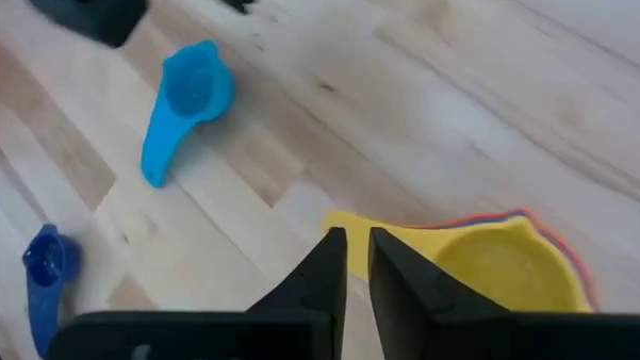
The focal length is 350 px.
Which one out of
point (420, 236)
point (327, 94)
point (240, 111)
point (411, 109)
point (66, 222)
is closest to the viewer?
point (420, 236)

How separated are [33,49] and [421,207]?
473mm

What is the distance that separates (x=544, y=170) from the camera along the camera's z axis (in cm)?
21.8

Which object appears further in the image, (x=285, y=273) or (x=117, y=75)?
(x=117, y=75)

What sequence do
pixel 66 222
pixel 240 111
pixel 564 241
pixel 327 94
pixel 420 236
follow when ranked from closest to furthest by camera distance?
pixel 420 236 < pixel 564 241 < pixel 327 94 < pixel 240 111 < pixel 66 222

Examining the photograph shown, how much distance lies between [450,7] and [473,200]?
142mm

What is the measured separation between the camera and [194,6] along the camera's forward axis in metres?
0.336

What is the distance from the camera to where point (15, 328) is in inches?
14.02

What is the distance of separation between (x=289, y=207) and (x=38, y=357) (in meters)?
0.305

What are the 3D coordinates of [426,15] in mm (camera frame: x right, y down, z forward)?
(80, -123, 258)

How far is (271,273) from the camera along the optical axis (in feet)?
0.892

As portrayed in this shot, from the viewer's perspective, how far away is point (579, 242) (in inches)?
8.14

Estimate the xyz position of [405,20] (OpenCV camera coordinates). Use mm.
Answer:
(65, -121, 263)

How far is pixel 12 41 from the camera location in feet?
1.390

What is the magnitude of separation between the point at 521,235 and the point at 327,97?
0.557ft

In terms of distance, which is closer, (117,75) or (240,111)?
(240,111)

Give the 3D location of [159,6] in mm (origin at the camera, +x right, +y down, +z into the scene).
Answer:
(-163, -175, 351)

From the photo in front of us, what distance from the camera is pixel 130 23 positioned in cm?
16.7

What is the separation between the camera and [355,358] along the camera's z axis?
0.242 m

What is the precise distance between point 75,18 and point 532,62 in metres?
0.264

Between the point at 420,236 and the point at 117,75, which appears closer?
the point at 420,236

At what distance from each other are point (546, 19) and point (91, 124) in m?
0.416

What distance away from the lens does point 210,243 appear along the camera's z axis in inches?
11.58
